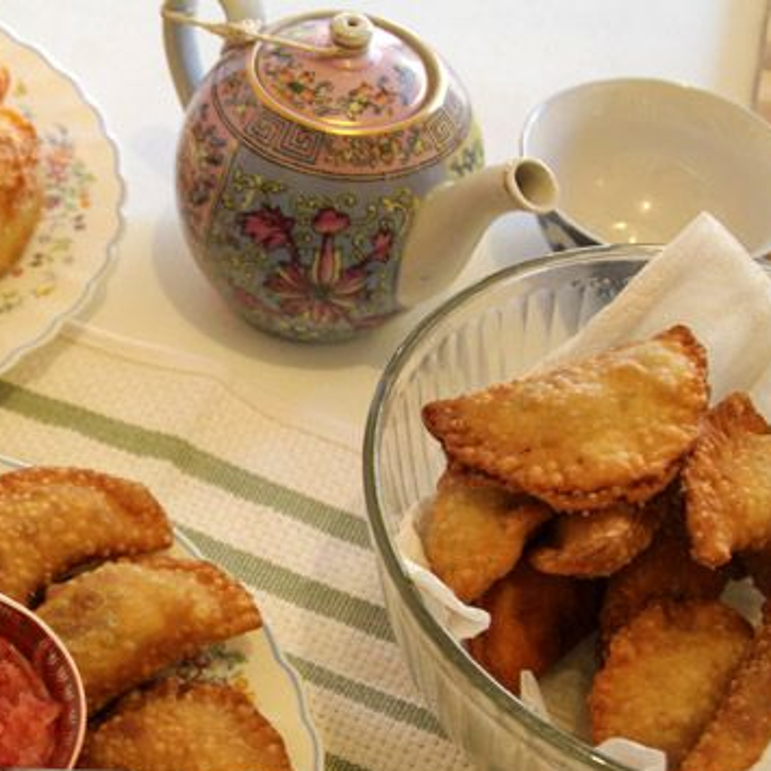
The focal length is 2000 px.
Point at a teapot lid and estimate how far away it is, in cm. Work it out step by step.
Location: (346, 72)
Opposite edges: (250, 61), (446, 85)
Span in the image = sqrt((446 - 250)**2 + (85 - 61)**2) = 197 px
True span ~ 7.7 cm
Distance = focal length * true span / span in the image = 2000 * 7.7 / 197 = 78.2 cm
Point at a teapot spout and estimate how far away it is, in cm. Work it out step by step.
Location: (468, 222)
Opposite edges: (396, 292), (539, 161)
Span in the image = sqrt((539 - 396)**2 + (292 - 161)**2) = 194 px
True span ~ 7.5 cm
Distance = focal length * true span / span in the image = 2000 * 7.5 / 194 = 77.3 cm
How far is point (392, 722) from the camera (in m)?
0.738
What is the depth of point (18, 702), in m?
0.665
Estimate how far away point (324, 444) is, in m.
0.832
